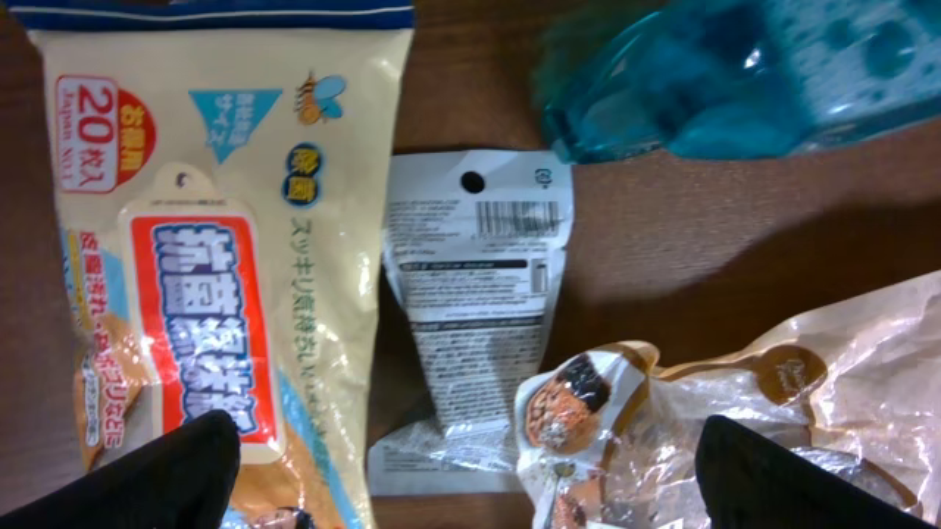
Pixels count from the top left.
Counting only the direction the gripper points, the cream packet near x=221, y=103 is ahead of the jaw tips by 92mm.
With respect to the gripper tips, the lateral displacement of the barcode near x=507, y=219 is 15mm right.
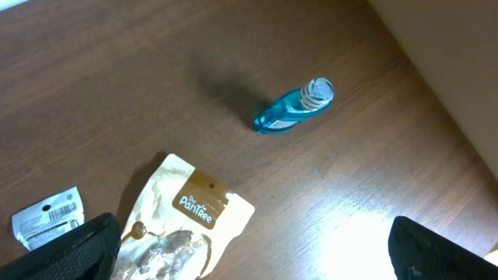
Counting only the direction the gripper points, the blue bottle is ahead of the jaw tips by 239mm.
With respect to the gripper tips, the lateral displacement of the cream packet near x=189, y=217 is 89mm left.
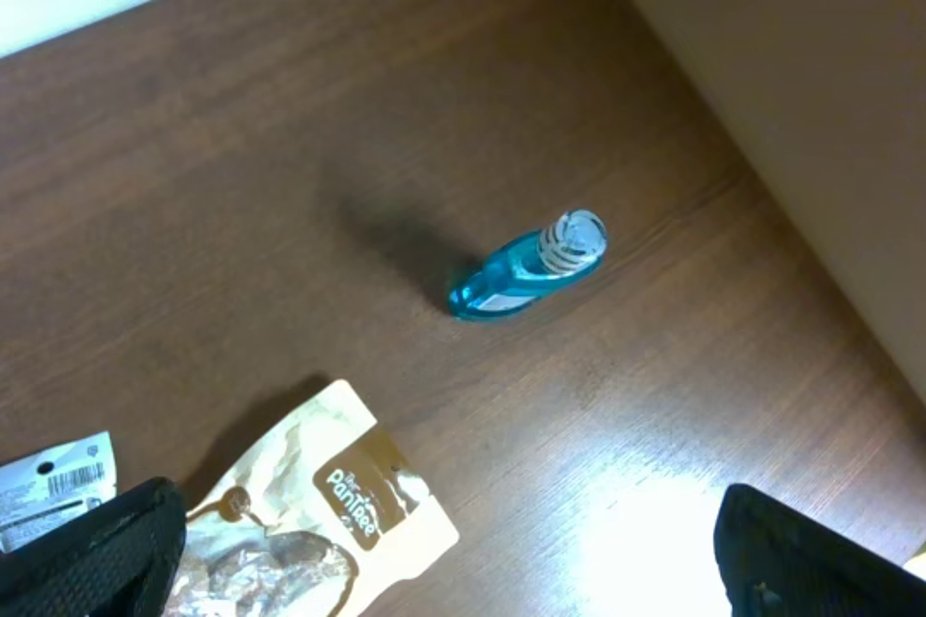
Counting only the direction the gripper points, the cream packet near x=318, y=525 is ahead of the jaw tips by 214mm.
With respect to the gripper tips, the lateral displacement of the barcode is 250mm left.
